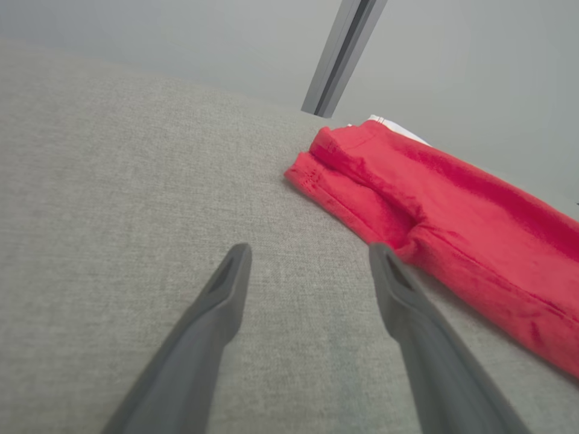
Q1. depth of point column 376, row 379
A1. Approx. 4.6 inches.

Q2. depth of point column 573, row 49
A2. Approx. 19.8 inches.

Q3. depth of point column 430, row 318
A3. Approx. 2.7 inches.

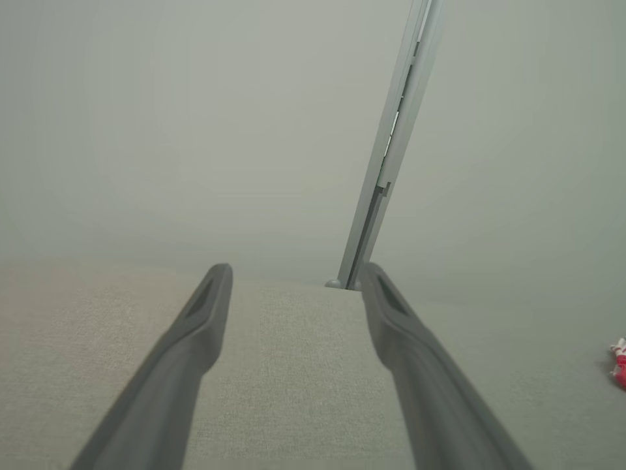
Q4. depth of point column 531, row 341
A4. Approx. 18.0 inches.

Q5. depth of point column 497, row 250
A5. Approx. 31.1 inches.

Q6. depth of point column 587, row 296
A6. Approx. 34.5 inches.

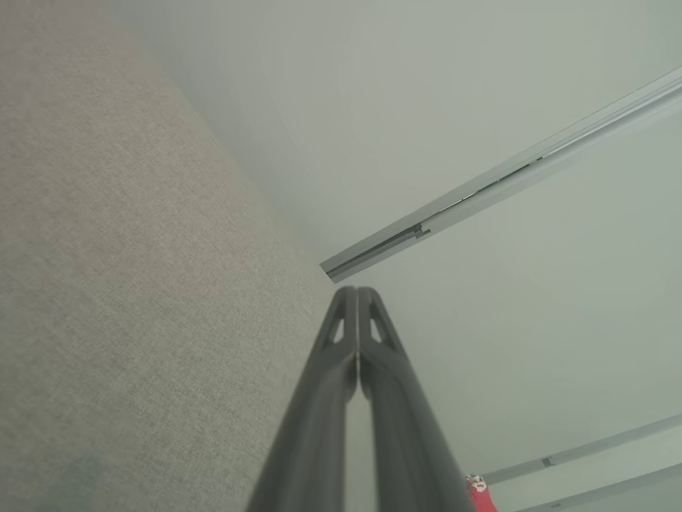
Q7. depth of point column 364, row 241
A7. Approx. 28.7 inches.

Q8. depth of point column 62, row 435
A8. Approx. 5.8 inches.

Q9. depth of point column 647, row 432
A9. Approx. 38.4 inches.

